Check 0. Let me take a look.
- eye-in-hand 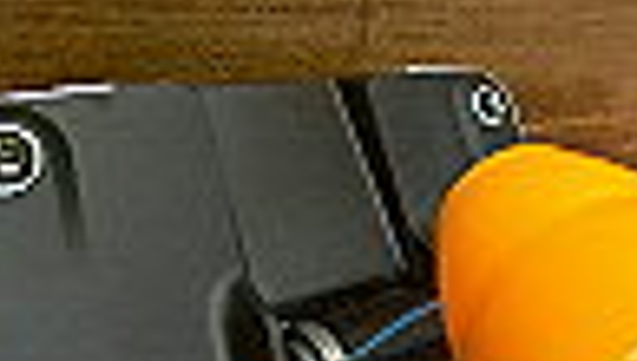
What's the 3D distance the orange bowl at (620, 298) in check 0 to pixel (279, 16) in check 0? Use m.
0.774 meters
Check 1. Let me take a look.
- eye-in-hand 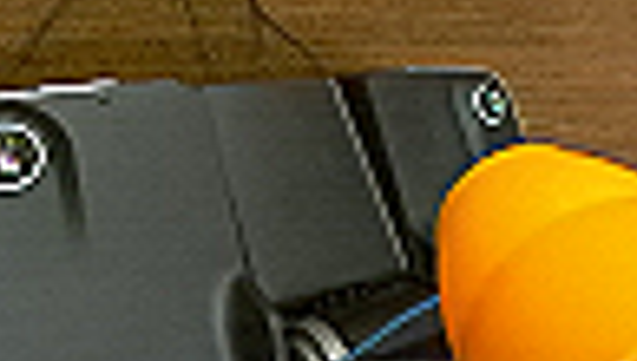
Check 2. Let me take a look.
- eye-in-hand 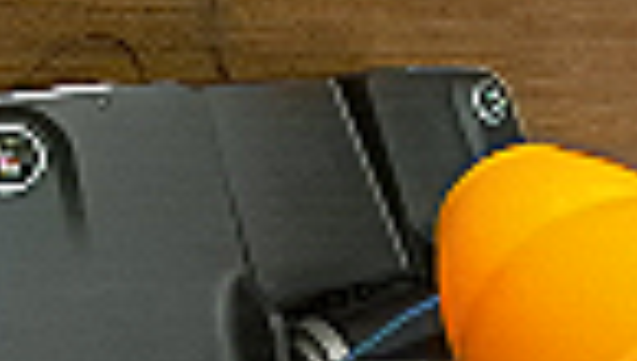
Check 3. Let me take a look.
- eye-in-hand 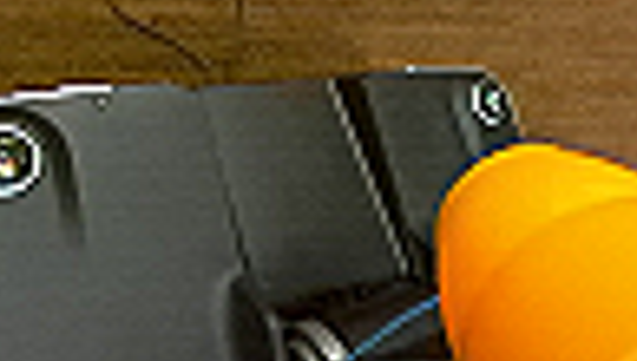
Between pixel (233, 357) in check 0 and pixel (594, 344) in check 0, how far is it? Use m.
0.426 meters
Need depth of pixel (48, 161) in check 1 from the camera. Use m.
0.499 meters
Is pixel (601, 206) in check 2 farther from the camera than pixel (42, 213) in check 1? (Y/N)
N
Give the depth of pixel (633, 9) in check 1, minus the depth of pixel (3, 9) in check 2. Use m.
0.331 meters
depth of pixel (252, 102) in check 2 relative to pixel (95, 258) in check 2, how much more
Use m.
0.167 meters
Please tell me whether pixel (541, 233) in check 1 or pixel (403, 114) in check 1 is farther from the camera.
Pixel (403, 114) in check 1
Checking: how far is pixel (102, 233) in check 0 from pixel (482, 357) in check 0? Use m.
0.418 meters
